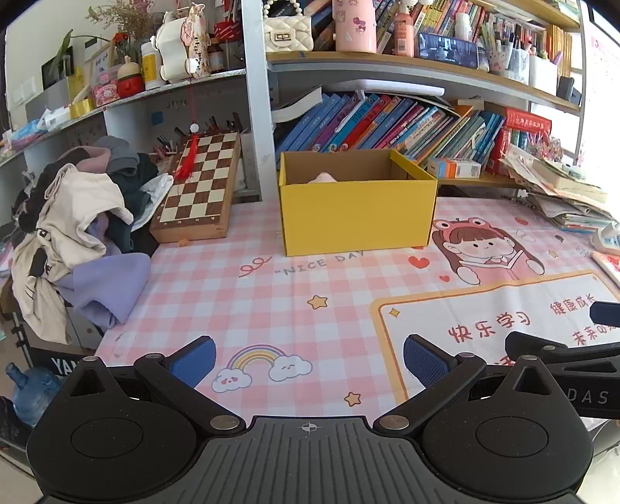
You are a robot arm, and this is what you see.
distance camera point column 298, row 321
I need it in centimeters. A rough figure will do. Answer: 34 centimeters.
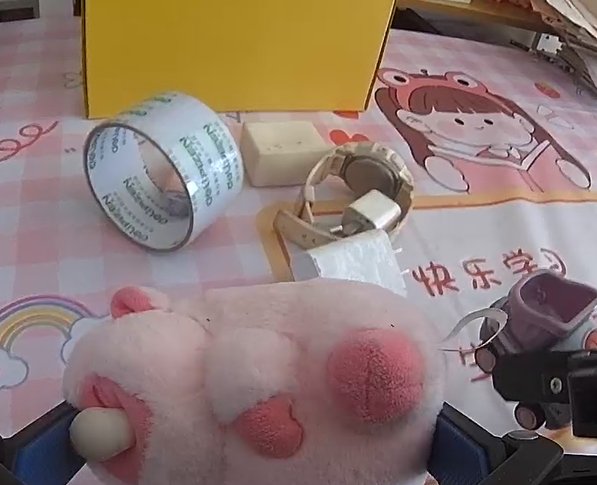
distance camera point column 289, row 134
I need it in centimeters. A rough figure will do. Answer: 38 centimeters.
